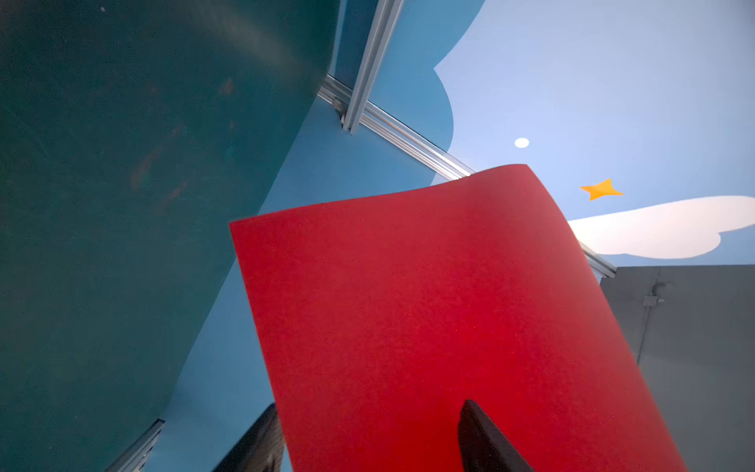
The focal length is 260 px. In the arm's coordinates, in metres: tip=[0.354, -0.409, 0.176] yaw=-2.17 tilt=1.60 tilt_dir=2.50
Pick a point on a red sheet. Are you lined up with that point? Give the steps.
Red sheet: pixel (426, 299)
Spot straight below the gripper: (371, 402)
Gap right in the picture ≈ 0.027 m
Gap up in the picture ≈ -0.031 m (measured parallel to the ground, though from here the point appears above the landing spot)
Picture right, in the arm's axes = (cos(yaw), sin(yaw)) = (cos(-2.17), sin(-2.17)) = (-0.564, -0.826)
Picture up, in the arm's axes = (-sin(yaw), cos(yaw)) = (0.826, -0.564)
Move = gap right * picture right + gap up * picture up = 0.027 * (-0.564, -0.826) + (-0.031) * (0.826, -0.564) = (-0.041, -0.005) m
New position = tip + move = (0.354, -0.409) + (-0.041, -0.005) = (0.313, -0.414) m
Distance to move = sqrt((-0.041)^2 + (-0.005)^2) = 0.041 m
Lined up (within 0.02 m)? 0.041 >= 0.02, so no
